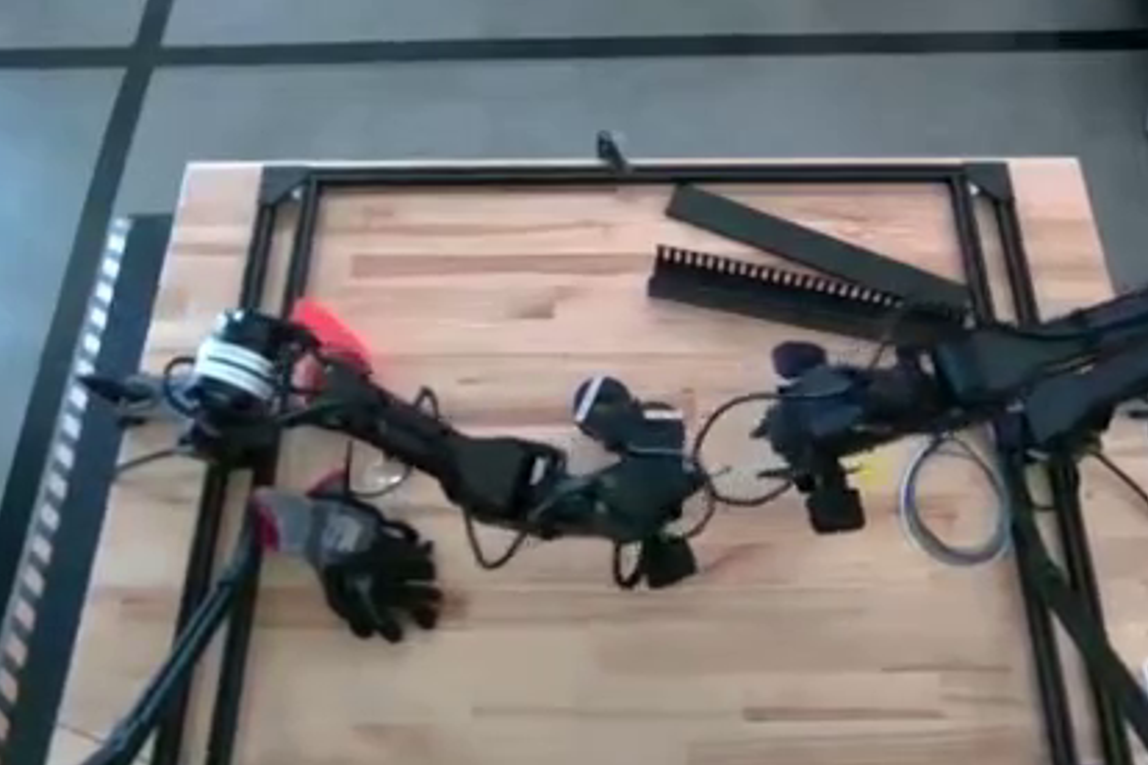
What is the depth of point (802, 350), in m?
0.874
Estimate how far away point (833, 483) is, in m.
0.838
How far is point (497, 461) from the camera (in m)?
0.788
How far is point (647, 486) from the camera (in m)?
0.841
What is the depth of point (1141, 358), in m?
0.814
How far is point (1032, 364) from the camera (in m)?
0.709
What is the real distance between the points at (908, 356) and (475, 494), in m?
0.393
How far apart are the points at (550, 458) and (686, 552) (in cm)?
16.5
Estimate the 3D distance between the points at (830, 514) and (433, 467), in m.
0.361
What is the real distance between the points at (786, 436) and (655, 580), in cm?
20.5
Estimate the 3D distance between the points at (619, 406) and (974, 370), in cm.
35.3
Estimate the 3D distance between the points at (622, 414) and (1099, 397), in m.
0.468
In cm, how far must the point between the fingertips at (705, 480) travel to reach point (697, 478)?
1.8
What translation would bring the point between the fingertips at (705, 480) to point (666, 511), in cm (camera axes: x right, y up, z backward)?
-4.6, -1.6, 7.1
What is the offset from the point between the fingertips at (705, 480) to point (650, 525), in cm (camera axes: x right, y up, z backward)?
-6.3, -3.0, 7.1
